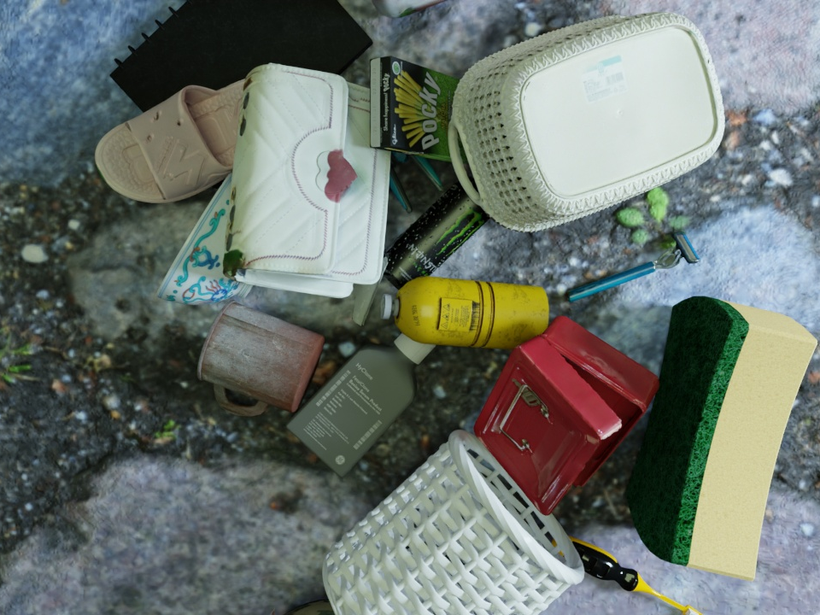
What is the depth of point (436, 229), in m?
0.799
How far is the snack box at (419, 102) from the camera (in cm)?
77.5
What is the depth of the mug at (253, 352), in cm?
82.6
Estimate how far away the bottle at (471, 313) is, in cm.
80.2
